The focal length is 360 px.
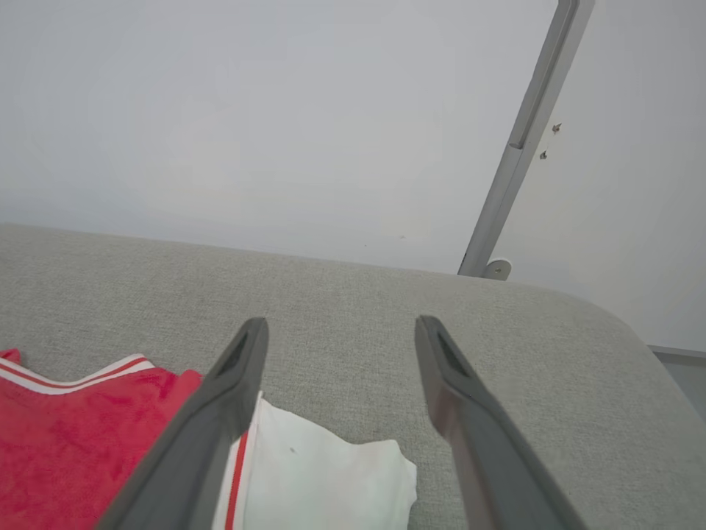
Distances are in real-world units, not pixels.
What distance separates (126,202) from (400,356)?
456 mm

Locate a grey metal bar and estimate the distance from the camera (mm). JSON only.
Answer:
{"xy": [518, 147], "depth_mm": 480}

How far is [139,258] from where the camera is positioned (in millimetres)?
337

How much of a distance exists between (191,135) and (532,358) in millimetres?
455

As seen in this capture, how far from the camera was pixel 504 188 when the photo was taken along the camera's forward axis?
51.5cm

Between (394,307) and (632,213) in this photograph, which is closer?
(394,307)

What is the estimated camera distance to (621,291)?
64.1cm

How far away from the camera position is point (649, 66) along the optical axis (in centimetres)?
43.0

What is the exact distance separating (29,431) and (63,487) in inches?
1.61

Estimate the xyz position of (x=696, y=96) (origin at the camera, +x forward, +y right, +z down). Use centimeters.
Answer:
(45.1, 42.9, -21.0)

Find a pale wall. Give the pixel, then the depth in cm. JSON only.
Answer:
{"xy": [194, 110], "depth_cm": 43.4}

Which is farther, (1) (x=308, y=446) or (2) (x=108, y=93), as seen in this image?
(2) (x=108, y=93)

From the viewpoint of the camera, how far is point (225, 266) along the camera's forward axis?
34.3 centimetres

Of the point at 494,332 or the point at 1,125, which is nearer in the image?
the point at 494,332

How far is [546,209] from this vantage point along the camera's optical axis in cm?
54.3

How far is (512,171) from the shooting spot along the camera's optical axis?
0.50 metres

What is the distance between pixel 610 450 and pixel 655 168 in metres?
0.44

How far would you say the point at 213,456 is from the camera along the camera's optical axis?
66 mm

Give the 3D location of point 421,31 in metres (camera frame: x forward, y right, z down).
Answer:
(0.396, 0.076, -0.256)
